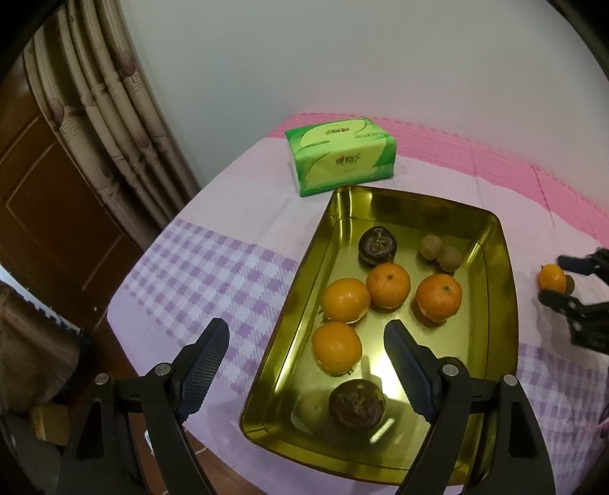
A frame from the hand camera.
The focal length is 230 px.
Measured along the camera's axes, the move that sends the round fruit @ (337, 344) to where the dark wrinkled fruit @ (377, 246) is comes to 4 cm right, 7 cm up and 6 cm forward.
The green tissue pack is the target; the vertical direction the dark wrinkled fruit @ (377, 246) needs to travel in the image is up.
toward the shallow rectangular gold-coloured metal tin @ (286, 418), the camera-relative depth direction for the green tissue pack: closer
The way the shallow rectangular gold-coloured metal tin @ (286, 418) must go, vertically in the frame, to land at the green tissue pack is up.
